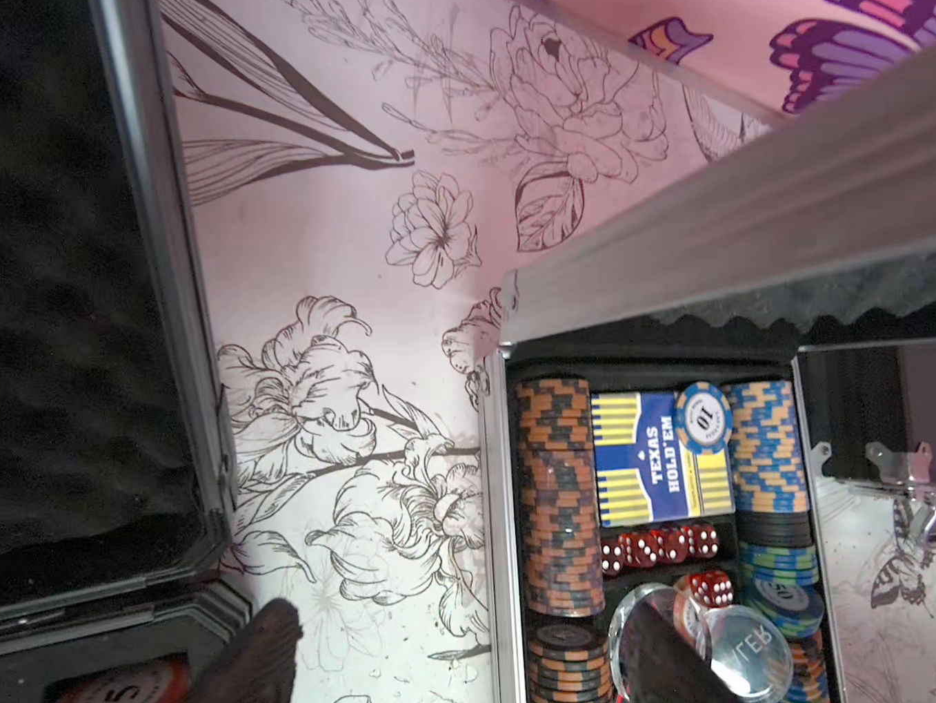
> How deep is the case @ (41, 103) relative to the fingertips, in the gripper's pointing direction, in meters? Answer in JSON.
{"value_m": 0.056}
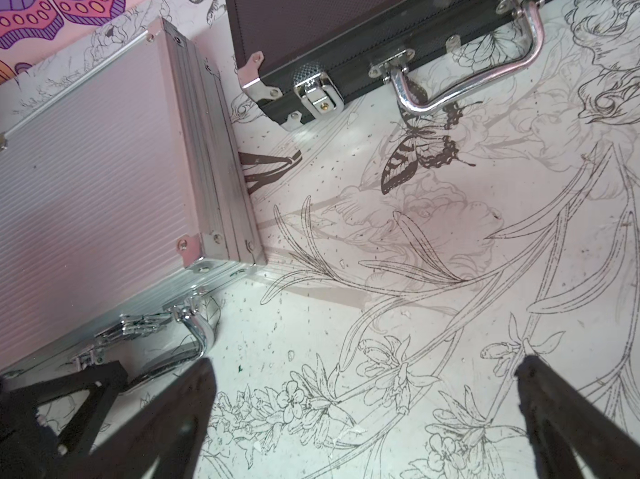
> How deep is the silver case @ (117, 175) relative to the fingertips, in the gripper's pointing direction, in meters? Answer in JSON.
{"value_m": 0.161}
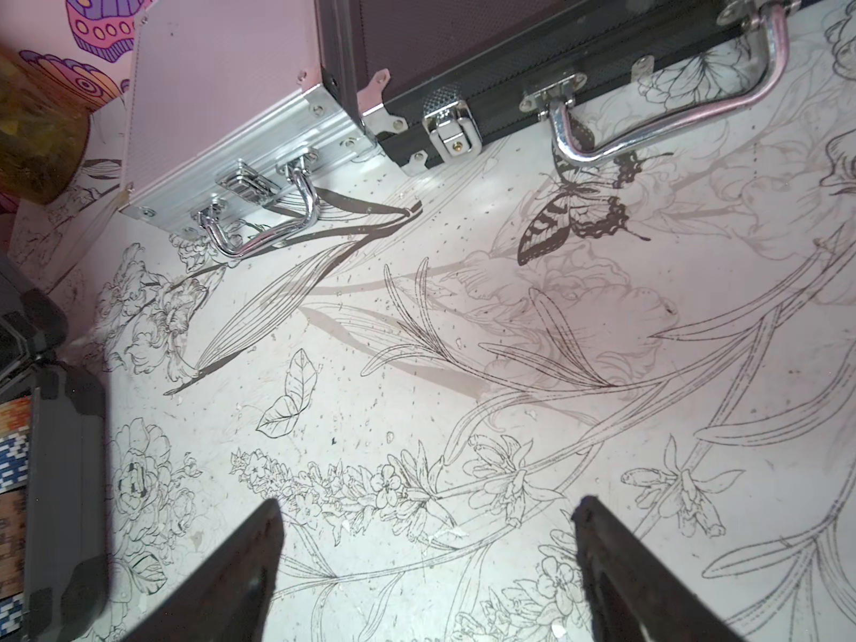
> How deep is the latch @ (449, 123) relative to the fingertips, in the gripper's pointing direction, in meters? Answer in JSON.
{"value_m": 0.165}
